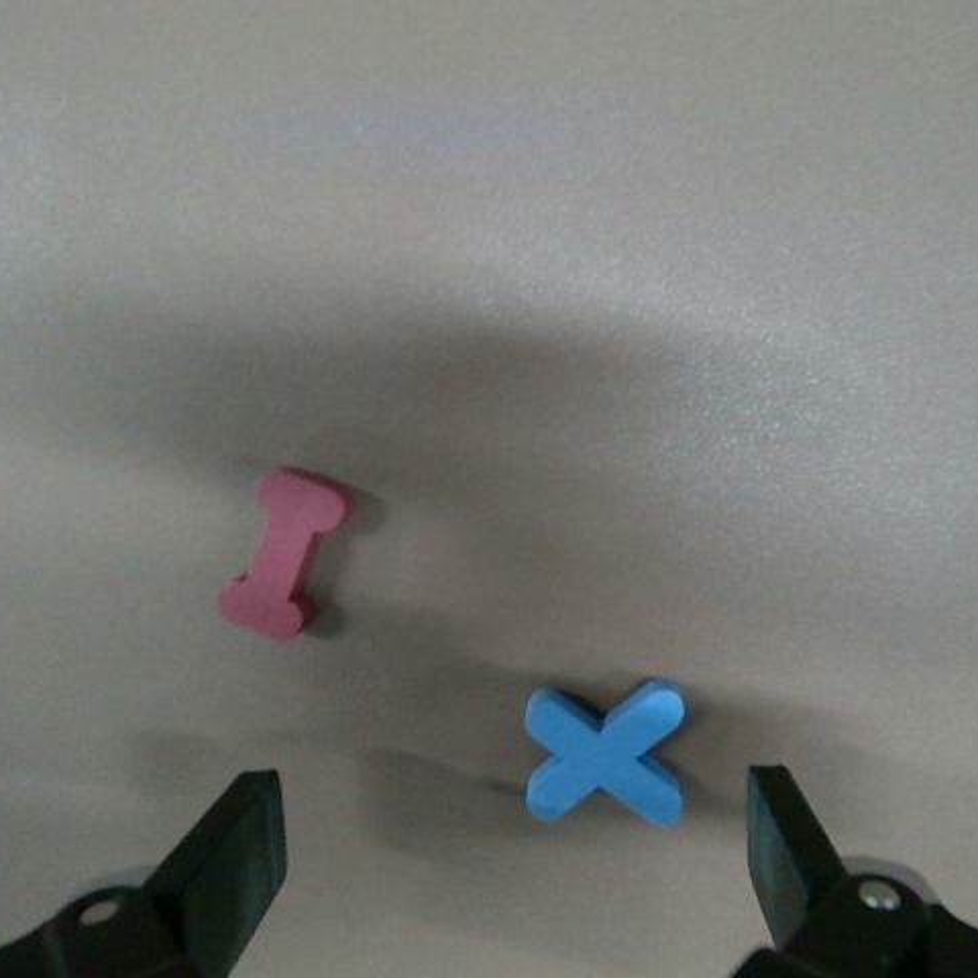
Operator: How far is the blue X-shaped letter from me, looking through this camera? A rough figure will do. Answer in a sentence.
Robot: The camera sees the blue X-shaped letter at a depth of 0.15 m.
Operator: The blue X-shaped letter sits on which side of the fingers, left or right? Answer in a sentence.
Robot: With the gripper as reference, the blue X-shaped letter sits to the right.
Operator: The blue X-shaped letter - up or down from the tool axis in the wrist image? Answer in a sentence.
Robot: Pointing the TCP at the blue X-shaped letter means moving it in the image up.
